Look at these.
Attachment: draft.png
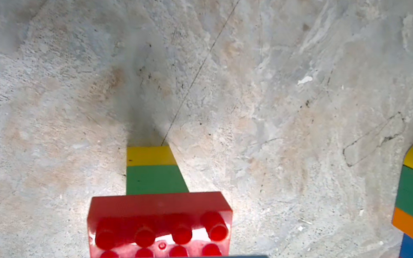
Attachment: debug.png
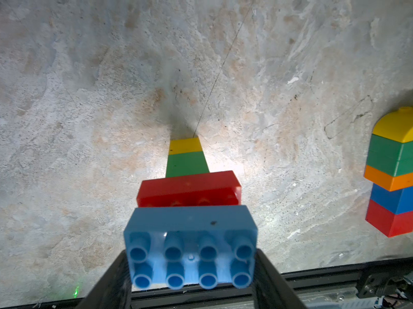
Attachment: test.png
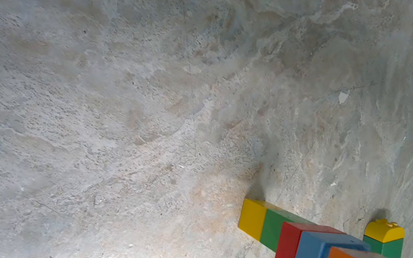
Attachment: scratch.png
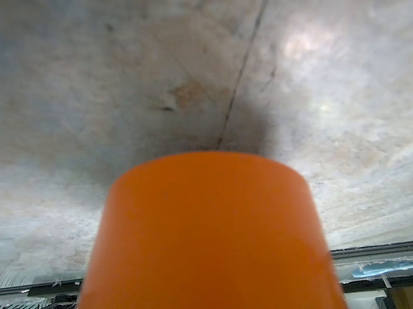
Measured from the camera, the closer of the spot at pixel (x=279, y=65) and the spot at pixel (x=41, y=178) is the spot at pixel (x=279, y=65).
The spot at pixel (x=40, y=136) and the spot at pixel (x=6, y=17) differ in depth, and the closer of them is the spot at pixel (x=6, y=17).
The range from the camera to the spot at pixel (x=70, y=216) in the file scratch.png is 10.0 cm.
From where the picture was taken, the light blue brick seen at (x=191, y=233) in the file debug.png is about 8.0 cm away.
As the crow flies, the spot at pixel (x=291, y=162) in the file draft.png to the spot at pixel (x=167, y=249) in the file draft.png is 15.1 cm.
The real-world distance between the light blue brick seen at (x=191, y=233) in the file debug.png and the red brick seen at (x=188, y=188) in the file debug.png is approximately 3.1 cm.
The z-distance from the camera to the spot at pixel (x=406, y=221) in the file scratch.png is 14.3 cm.
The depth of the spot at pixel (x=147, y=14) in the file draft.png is 19.1 cm.
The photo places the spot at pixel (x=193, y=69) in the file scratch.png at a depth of 4.3 cm.
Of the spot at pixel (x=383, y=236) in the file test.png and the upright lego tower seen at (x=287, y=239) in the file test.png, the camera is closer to the upright lego tower seen at (x=287, y=239) in the file test.png.
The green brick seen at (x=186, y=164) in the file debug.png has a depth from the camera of 14.3 cm.
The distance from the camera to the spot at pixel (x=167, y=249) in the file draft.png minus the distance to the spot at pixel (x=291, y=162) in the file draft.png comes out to -12.3 cm.
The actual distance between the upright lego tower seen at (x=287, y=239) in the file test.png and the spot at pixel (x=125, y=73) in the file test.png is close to 18.0 cm.
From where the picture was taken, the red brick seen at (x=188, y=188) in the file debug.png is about 10.7 cm away.
